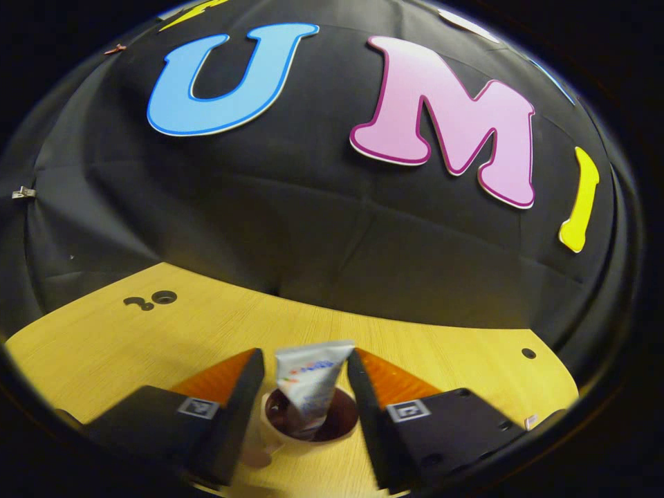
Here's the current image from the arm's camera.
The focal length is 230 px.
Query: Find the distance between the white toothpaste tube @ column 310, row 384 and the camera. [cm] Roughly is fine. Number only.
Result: 12
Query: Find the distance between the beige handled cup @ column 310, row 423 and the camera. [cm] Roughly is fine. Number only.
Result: 12
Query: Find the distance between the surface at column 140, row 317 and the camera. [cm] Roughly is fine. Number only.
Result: 25
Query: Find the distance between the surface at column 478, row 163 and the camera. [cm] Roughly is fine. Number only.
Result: 27
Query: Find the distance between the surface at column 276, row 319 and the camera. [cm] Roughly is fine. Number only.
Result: 36
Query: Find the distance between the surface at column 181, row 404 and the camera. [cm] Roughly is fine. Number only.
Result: 5
